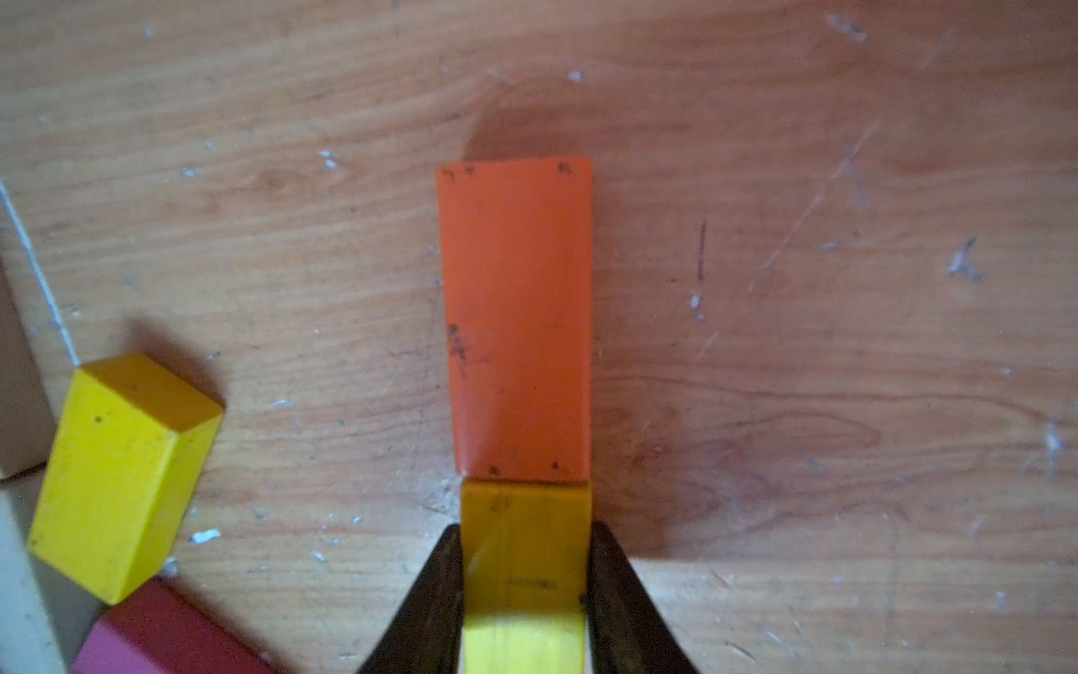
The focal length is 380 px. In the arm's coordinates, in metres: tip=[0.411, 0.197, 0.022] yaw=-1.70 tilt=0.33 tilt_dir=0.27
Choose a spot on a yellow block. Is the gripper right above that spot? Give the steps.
Yellow block: at (525, 583)
Going straight down, the gripper lands at: (530, 543)
Gap right in the image ≈ 0.001 m
Gap up in the image ≈ 0.001 m
Image right, in the arm's axes = (cos(yaw), sin(yaw)) = (cos(-1.70), sin(-1.70)) = (-0.129, -0.992)
Image up, in the arm's axes = (-sin(yaw), cos(yaw)) = (0.992, -0.129)
Move = gap right * image right + gap up * image up = 0.001 * (-0.129, -0.992) + 0.001 * (0.992, -0.129) = (0.001, -0.001) m
Goal = tip + move = (0.411, 0.197) + (0.001, -0.001) = (0.412, 0.196) m
Distance to move = sqrt(0.001^2 + (-0.001)^2) = 0.001 m
Lined up (within 0.02 m)? 0.001 < 0.02, so yes
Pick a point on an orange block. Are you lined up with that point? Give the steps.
Orange block: at (516, 315)
Going straight down, the gripper lands at: (530, 543)
Gap right in the image ≈ -0.001 m
Gap up in the image ≈ 0.056 m
Image right, in the arm's axes = (cos(yaw), sin(yaw)) = (cos(-1.70), sin(-1.70)) = (-0.129, -0.992)
Image up, in the arm's axes = (-sin(yaw), cos(yaw)) = (0.992, -0.129)
Move = gap right * image right + gap up * image up = -0.001 * (-0.129, -0.992) + 0.056 * (0.992, -0.129) = (0.056, -0.006) m
Goal = tip + move = (0.411, 0.197) + (0.056, -0.006) = (0.467, 0.191) m
Distance to move = sqrt(0.056^2 + (-0.006)^2) = 0.056 m
Lined up (within 0.02 m)? 0.056 >= 0.02, so no
